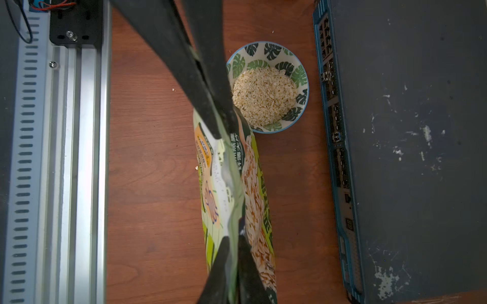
alignment move for the breakfast bowl seen at (300, 76)?
a. right 93 mm, up 66 mm b. right 93 mm, down 66 mm c. left 93 mm, up 66 mm d. left 93 mm, down 66 mm
Answer:
a
Please tell me the depth of the flat dark network switch seen at (408, 157) as seen from the camera.
a. 259 mm b. 130 mm c. 66 mm
Answer:
a
With 300 mm more along my pointing direction, would I still be short of the breakfast bowl seen at (300, 76)?
a. No b. Yes
Answer:
a
How much lateral travel brings the tool tip in line with the flat dark network switch seen at (408, 157)?
a. left 262 mm b. right 262 mm
Answer:
b
